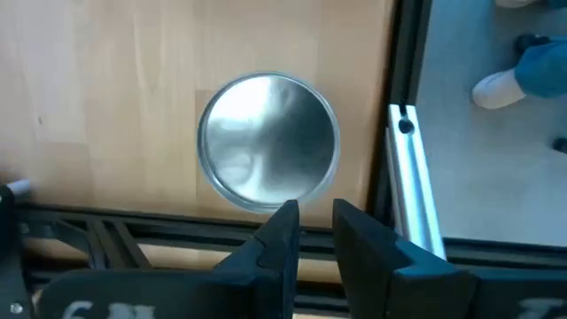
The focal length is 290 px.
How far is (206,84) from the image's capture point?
0.222m

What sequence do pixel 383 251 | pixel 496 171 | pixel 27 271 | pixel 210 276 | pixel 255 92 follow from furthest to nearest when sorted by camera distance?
pixel 496 171
pixel 27 271
pixel 255 92
pixel 383 251
pixel 210 276

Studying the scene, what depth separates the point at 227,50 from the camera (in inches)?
8.46

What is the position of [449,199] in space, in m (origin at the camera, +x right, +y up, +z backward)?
(0.610, -0.140, -1.062)

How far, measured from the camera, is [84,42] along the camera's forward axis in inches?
8.62

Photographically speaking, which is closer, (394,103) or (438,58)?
(394,103)

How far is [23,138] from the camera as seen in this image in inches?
9.51

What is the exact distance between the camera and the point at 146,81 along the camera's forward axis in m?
0.224

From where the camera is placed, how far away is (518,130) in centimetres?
97.8

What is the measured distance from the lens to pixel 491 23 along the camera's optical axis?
3.005 feet

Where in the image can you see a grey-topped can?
[267, 143]

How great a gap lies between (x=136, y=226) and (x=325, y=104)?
0.183m

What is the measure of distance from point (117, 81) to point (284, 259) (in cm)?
22.7

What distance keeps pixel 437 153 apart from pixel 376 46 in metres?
0.949

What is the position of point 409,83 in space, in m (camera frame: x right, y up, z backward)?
(0.090, 0.057, -0.208)

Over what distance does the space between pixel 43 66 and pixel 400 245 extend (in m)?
0.287

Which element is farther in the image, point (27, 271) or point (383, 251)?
point (27, 271)

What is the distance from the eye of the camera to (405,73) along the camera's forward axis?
208mm
